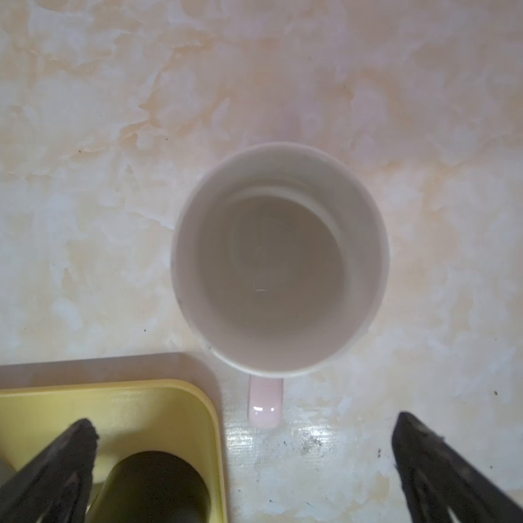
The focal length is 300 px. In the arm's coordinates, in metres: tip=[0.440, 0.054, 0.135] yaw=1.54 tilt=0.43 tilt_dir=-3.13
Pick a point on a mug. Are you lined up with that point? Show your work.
Mug: at (280, 254)
Spot straight below the gripper: (249, 332)
Gap right in the image: about 0.021 m
Gap up in the image: about 0.053 m
Image right, in the arm's axes = (cos(yaw), sin(yaw)) = (cos(1.54), sin(1.54)) = (0.031, 1.000)
Image up, in the arm's axes = (-sin(yaw), cos(yaw)) = (-1.000, 0.031)
Move = gap right * image right + gap up * image up = 0.021 * (0.031, 1.000) + 0.053 * (-1.000, 0.031) = (-0.052, 0.023) m
New position = tip + move = (0.440, 0.054) + (-0.052, 0.023) = (0.388, 0.077) m
Length of the move = sqrt((-0.052)^2 + 0.023^2) = 0.057 m
Lined up (within 0.02 m)? 0.057 >= 0.02, so no
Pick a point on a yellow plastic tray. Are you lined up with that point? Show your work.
Yellow plastic tray: at (157, 414)
Spot straight below the gripper: (249, 332)
Gap right in the image: about -0.066 m
Gap up in the image: about -0.056 m
Image right, in the arm's axes = (cos(yaw), sin(yaw)) = (cos(1.54), sin(1.54)) = (0.031, 1.000)
Image up, in the arm's axes = (-sin(yaw), cos(yaw)) = (-1.000, 0.031)
Move = gap right * image right + gap up * image up = -0.066 * (0.031, 1.000) + (-0.056) * (-1.000, 0.031) = (0.054, -0.068) m
New position = tip + move = (0.440, 0.054) + (0.054, -0.068) = (0.494, -0.014) m
Length of the move = sqrt(0.054^2 + (-0.068)^2) = 0.087 m
Lined up (within 0.02 m)? 0.087 >= 0.02, so no
